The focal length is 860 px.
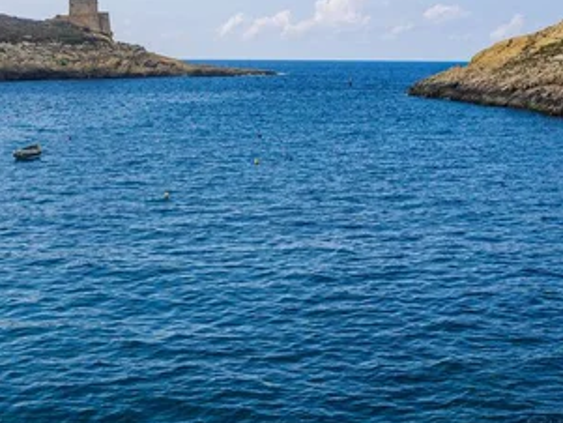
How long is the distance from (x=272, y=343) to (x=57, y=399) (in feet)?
26.3

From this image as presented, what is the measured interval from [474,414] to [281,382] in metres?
6.15

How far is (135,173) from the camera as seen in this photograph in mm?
72765

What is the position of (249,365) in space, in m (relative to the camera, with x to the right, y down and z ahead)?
(-1.05, 5.15, 28.75)

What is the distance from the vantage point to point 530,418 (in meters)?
24.6

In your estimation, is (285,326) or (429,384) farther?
(285,326)

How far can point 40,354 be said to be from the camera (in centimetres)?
2979

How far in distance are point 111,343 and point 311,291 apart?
9.76 m

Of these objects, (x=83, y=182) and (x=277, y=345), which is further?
(x=83, y=182)

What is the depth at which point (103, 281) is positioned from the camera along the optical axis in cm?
3861

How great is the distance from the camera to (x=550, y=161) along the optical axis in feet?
247

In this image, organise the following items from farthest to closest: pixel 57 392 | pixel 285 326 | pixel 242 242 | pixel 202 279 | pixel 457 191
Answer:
pixel 457 191
pixel 242 242
pixel 202 279
pixel 285 326
pixel 57 392

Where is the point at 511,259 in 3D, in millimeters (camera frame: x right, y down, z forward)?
(11487, 2386, 42401)

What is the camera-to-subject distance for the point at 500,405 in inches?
1005

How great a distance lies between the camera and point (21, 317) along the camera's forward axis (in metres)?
33.8

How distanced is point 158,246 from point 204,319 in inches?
510

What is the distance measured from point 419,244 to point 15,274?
67.4 feet

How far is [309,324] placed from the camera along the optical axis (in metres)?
32.9

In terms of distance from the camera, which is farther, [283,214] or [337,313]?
[283,214]

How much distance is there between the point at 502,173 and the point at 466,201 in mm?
12982

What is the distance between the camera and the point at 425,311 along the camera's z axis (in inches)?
1347

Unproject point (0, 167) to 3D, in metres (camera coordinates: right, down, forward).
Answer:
(-24.37, -3.82, 75.85)

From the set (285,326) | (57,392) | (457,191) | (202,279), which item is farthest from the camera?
(457,191)
